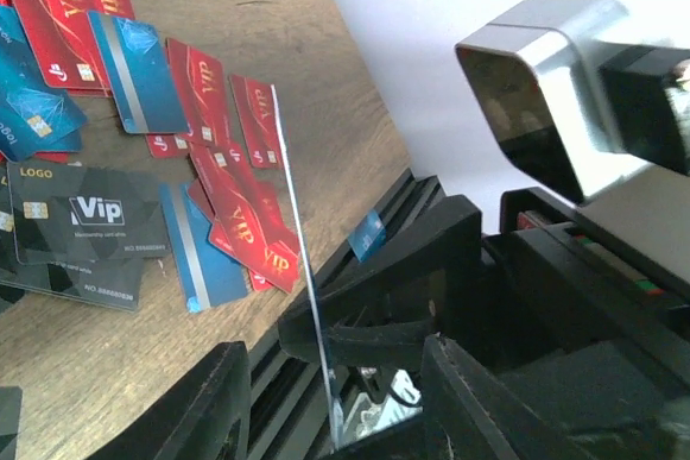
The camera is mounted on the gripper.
Moving the thin dark card at (76, 212) away from the photo's centre by pushing: which side is the pusher on, left or right? Right
If the thin dark card at (76, 212) were slid straight up to the top edge of the photo, would it still be in the left half? Yes
Hit the blue card at (147, 104) sideways toward the farthest side edge of the frame. Which way is that, right or left? Right
